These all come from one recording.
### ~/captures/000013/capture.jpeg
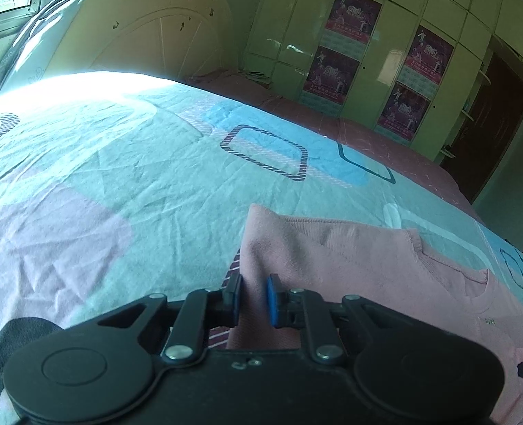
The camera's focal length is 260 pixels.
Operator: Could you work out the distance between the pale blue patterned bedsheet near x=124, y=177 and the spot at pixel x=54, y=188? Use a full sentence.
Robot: A string stretched from the pale blue patterned bedsheet near x=124, y=177 to the spot at pixel x=54, y=188 would measure 64 mm.
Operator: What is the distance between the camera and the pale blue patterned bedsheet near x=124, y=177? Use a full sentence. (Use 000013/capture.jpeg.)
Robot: The camera is separated from the pale blue patterned bedsheet near x=124, y=177 by 195 mm.
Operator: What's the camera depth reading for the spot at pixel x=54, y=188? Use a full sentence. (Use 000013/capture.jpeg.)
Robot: The camera is separated from the spot at pixel x=54, y=188 by 156 mm.
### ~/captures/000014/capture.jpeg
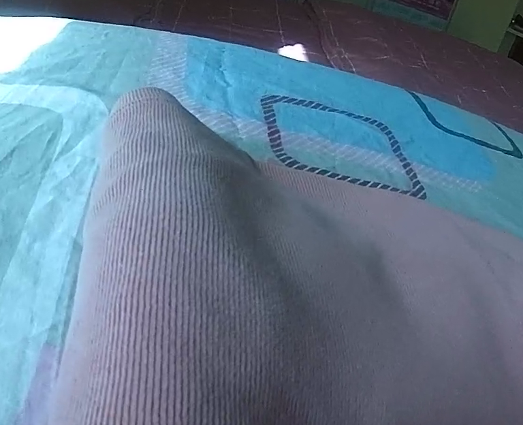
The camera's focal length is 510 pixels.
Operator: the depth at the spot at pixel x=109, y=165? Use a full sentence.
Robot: In this image, the depth of the spot at pixel x=109, y=165 is roughly 211 mm.
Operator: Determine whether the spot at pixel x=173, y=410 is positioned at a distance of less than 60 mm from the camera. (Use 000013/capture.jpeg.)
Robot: Yep
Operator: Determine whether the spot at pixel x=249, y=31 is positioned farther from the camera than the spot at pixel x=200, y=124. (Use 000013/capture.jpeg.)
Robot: Yep
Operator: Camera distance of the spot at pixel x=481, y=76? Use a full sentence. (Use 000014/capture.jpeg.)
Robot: The photo places the spot at pixel x=481, y=76 at a depth of 1522 mm.
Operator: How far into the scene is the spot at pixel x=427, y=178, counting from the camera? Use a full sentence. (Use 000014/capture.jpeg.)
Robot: The spot at pixel x=427, y=178 appears at a camera distance of 377 mm.
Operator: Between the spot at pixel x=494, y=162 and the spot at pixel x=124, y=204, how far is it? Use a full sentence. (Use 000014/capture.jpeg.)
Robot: Measured in 3D, the distance from the spot at pixel x=124, y=204 to the spot at pixel x=494, y=162 is 380 mm.
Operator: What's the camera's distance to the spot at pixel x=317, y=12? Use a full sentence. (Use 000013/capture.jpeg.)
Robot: From where the picture was taken, the spot at pixel x=317, y=12 is about 1634 mm away.
